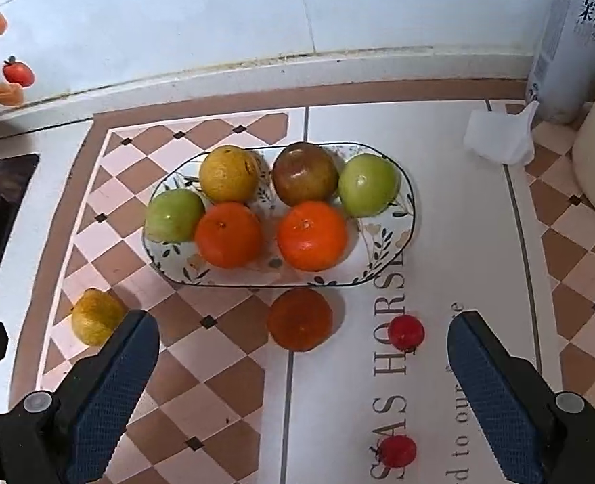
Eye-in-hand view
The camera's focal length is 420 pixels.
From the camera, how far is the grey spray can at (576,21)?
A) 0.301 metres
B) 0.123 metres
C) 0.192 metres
A
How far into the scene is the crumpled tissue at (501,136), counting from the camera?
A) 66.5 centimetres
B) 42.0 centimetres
B
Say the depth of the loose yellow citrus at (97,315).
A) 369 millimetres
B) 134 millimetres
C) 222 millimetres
A
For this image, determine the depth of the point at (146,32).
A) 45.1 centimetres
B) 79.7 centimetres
A
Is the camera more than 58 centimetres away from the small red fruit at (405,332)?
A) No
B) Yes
A
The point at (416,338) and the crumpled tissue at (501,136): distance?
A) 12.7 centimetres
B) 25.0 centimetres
B
